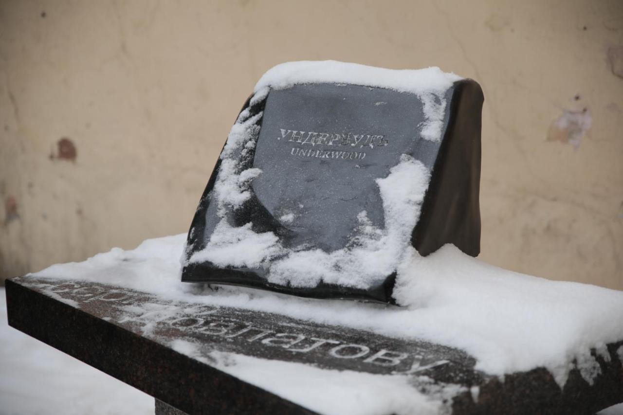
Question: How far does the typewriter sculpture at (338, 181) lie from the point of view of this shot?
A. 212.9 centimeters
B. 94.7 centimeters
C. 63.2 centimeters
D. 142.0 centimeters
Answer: D

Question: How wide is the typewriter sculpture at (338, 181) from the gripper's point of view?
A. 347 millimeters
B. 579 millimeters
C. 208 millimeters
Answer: A

